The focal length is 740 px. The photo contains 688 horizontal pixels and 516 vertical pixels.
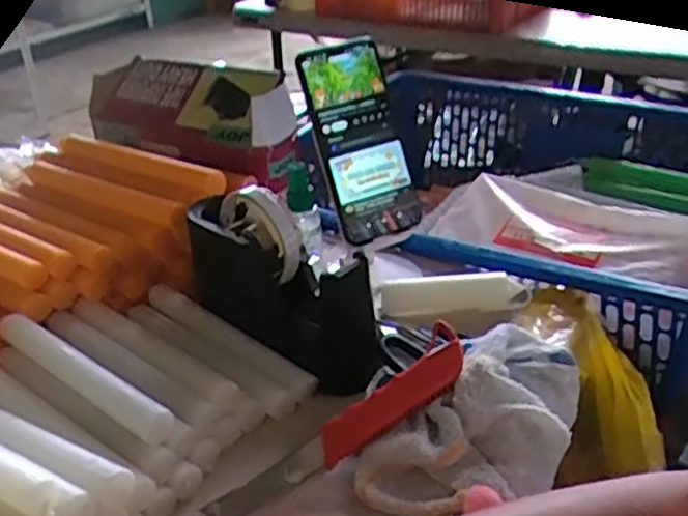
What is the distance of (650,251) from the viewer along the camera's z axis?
72.2 cm

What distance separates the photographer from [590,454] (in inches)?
23.78

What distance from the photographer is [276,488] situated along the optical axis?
18.50 inches

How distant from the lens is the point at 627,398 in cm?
61.7

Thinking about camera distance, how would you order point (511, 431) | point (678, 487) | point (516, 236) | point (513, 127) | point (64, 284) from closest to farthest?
point (678, 487)
point (511, 431)
point (64, 284)
point (516, 236)
point (513, 127)

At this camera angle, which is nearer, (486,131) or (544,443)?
(544,443)

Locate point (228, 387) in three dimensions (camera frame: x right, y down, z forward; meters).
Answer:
(-0.080, 0.090, 0.514)

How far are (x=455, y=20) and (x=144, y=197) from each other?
3.517 feet

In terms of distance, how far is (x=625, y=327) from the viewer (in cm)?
65.2

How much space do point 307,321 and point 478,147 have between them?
662 millimetres

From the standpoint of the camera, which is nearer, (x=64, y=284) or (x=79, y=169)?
(x=64, y=284)

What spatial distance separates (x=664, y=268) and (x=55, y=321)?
55.6 centimetres

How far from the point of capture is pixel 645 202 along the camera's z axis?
84.5 cm

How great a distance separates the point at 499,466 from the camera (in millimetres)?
463

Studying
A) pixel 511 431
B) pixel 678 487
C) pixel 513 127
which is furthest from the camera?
pixel 513 127

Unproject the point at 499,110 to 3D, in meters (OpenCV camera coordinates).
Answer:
(0.220, -0.208, 1.040)

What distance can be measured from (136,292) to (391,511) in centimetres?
31.0

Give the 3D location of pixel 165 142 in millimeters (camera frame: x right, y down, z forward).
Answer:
(-183, -118, 756)

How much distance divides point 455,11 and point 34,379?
4.087 feet

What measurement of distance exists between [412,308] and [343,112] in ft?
0.588

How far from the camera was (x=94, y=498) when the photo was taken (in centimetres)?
41.3

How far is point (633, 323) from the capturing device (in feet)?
2.103

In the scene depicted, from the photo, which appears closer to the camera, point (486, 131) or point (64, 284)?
point (64, 284)
